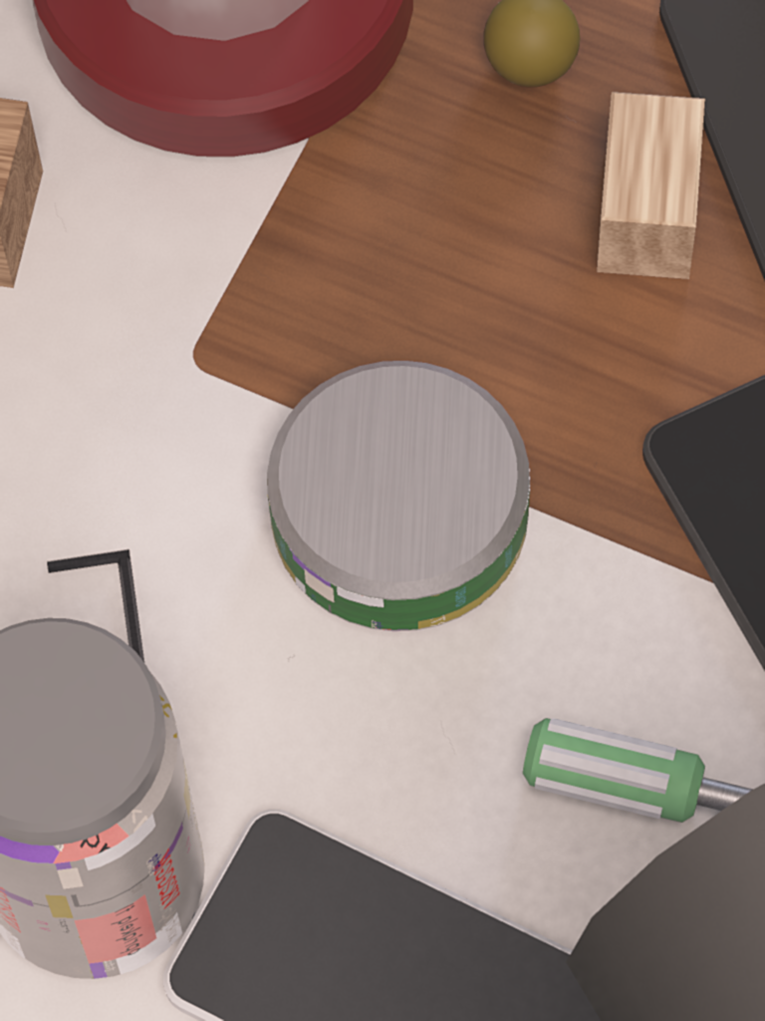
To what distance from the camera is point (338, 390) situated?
110.1 cm

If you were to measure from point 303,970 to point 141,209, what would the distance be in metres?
0.282

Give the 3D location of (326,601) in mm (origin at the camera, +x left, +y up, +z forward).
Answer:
(18, -30, 1094)

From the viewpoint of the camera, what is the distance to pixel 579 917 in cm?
106.1

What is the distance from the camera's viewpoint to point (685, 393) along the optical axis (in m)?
1.137

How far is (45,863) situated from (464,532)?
0.654 feet

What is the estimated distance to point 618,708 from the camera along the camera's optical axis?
1090 millimetres

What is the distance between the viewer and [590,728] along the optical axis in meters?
1.066

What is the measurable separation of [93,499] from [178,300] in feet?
0.260

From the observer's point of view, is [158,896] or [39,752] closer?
[39,752]

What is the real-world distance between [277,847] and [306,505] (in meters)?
0.110

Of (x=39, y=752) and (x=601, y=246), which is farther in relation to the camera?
(x=601, y=246)

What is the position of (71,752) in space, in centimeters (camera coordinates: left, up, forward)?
(8.7, -6.7, 94.2)

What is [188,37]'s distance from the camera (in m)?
1.159

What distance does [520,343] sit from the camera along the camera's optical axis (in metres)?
1.146

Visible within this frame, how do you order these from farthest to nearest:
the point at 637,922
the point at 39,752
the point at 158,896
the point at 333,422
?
the point at 333,422 > the point at 158,896 > the point at 39,752 > the point at 637,922

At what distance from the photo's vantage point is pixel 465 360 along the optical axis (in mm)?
1144
